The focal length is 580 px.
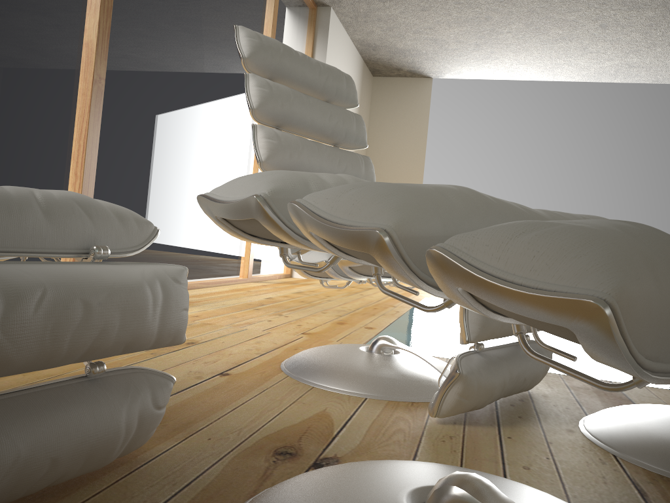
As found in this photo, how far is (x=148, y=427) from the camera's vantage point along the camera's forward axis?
84cm

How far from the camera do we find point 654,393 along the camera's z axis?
173cm

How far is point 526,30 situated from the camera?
531 centimetres

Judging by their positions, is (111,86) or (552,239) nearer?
(552,239)

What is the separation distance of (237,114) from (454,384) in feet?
9.89

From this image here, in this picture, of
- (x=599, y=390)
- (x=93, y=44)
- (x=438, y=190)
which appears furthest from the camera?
(x=93, y=44)

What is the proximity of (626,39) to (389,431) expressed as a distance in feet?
17.5

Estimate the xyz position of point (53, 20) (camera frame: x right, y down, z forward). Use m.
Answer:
(-1.06, -0.81, 2.20)

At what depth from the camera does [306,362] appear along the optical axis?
1542 millimetres

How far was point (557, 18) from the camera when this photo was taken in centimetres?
499

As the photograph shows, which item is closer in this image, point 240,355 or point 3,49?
point 240,355

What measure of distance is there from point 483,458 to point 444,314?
2.34 m

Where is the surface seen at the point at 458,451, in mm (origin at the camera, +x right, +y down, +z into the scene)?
(227, 398, 1062)

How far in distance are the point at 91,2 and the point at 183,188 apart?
1.12 m

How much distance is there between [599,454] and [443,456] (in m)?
0.34

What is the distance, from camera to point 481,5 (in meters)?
4.88

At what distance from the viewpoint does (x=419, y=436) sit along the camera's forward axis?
3.70 ft

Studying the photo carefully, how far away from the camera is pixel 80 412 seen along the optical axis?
28.9 inches

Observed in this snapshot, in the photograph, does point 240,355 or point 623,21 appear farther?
point 623,21

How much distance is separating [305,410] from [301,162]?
2.46 ft

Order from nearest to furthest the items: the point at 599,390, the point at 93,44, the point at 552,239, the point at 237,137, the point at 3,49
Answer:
the point at 552,239 → the point at 599,390 → the point at 3,49 → the point at 93,44 → the point at 237,137

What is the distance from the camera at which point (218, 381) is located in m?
1.39

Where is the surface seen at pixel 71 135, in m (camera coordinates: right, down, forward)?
(-1.06, -0.40, 2.34)
